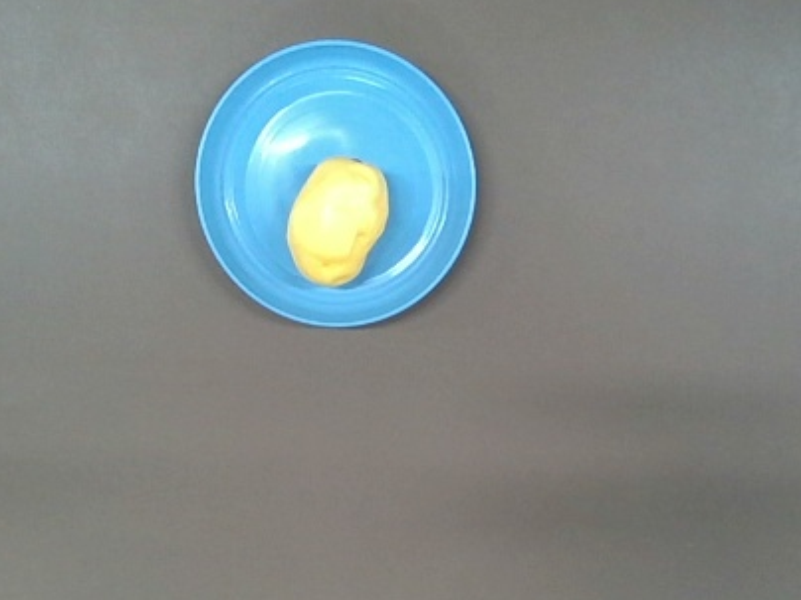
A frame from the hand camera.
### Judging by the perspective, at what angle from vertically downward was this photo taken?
6°

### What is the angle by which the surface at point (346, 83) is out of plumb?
76°

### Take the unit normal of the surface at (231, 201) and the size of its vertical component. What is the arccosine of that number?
19°

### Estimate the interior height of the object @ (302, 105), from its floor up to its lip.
1.5 centimeters

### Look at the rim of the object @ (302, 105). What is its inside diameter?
18.7 centimeters

